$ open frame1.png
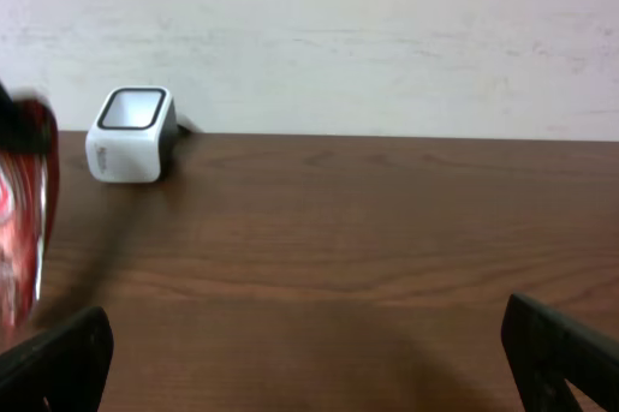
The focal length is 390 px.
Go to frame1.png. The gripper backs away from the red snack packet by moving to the right.
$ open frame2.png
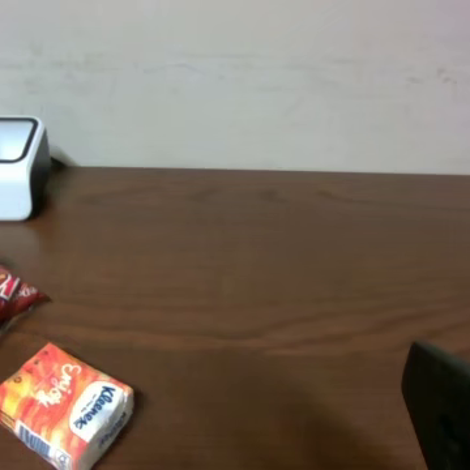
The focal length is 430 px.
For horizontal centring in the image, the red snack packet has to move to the right.
